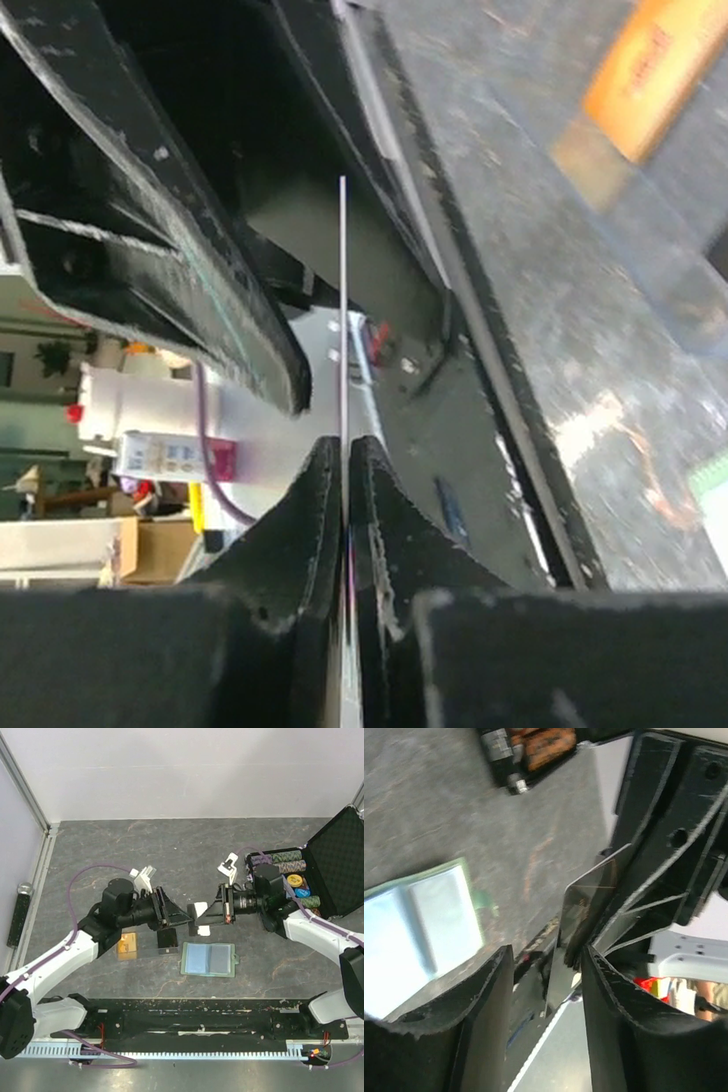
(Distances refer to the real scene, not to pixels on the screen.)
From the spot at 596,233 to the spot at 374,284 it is 24.0cm.
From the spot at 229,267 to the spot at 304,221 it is 4.6cm.
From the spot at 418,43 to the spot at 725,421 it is 39.5cm.
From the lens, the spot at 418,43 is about 57.3cm away.
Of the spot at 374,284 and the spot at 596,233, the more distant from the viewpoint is the spot at 596,233.
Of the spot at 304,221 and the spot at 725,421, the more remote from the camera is the spot at 725,421.
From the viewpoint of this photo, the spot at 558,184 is 40.9cm away.
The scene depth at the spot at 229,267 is 13.8cm.
